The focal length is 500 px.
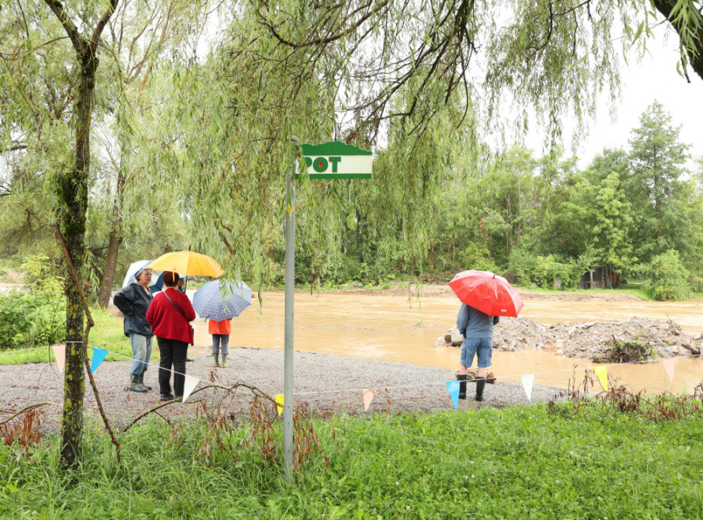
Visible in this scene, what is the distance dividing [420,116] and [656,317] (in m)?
24.2

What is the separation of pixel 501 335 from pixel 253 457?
39.2 ft

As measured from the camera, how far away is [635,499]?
11.3ft

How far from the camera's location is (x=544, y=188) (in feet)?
14.5

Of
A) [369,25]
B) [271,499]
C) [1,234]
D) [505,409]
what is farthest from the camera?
[1,234]

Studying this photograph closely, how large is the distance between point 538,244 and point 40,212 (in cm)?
3912

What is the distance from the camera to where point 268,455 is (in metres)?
3.58

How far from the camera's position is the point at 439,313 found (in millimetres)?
23609

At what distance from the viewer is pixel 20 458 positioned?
133 inches

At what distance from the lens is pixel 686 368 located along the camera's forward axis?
35.6 feet

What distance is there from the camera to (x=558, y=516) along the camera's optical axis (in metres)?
3.21

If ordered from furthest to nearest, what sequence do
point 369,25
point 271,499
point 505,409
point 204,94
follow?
point 505,409 > point 369,25 > point 204,94 > point 271,499

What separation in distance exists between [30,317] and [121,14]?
25.4 feet

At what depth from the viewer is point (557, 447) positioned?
4.45 meters

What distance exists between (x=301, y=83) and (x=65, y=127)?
5.74 feet

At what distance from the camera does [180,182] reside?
15.1 ft

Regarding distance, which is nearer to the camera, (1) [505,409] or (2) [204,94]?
(2) [204,94]

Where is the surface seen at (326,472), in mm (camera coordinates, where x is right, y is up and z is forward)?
(-180, -1530, 3580)

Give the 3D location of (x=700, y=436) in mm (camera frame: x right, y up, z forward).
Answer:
(3518, -1782, 5012)

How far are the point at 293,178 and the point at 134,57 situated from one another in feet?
49.0

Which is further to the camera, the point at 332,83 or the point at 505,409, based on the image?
the point at 505,409

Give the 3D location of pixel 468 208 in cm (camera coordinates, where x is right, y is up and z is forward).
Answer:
(125, 55, 532)

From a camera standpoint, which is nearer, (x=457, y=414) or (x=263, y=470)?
(x=263, y=470)
